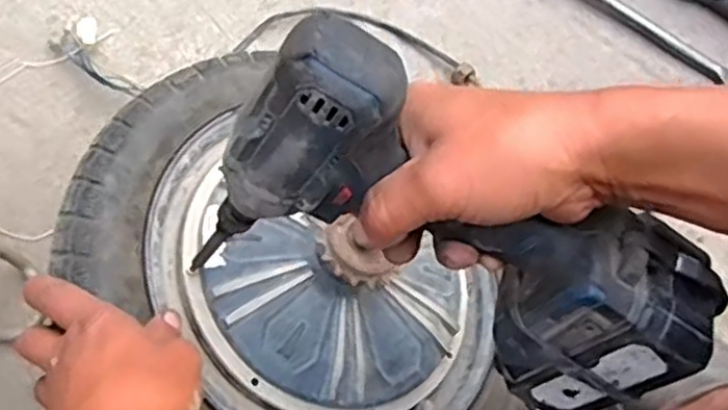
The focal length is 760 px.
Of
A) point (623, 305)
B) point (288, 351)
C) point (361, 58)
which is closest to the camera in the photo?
point (361, 58)

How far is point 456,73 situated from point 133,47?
0.317 m

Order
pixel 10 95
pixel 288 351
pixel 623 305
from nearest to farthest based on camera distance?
pixel 623 305, pixel 288 351, pixel 10 95

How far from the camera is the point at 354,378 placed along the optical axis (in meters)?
0.501

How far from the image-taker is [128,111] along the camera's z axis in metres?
0.518

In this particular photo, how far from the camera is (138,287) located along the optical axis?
47.2 centimetres

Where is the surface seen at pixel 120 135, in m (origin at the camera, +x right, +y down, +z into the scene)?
(-0.164, -0.047, 0.506)

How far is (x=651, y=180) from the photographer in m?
0.326

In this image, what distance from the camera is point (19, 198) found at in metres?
0.693

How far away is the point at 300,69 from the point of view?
1.042 feet

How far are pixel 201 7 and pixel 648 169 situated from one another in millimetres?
548

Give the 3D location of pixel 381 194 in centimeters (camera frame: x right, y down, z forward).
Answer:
(0.8, -0.5, 34.9)

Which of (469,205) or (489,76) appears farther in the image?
(489,76)

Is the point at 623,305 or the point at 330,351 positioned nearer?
the point at 623,305

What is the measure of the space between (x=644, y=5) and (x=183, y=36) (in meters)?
0.467

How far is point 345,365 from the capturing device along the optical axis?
0.500 meters

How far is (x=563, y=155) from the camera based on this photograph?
0.319 meters

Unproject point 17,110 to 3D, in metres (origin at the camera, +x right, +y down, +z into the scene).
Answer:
(-0.331, -0.090, 0.717)

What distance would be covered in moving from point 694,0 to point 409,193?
565 millimetres

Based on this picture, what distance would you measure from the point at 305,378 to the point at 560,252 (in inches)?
7.92

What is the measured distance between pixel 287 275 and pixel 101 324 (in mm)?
133

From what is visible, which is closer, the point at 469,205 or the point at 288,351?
the point at 469,205

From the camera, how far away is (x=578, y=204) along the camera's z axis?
0.343 meters
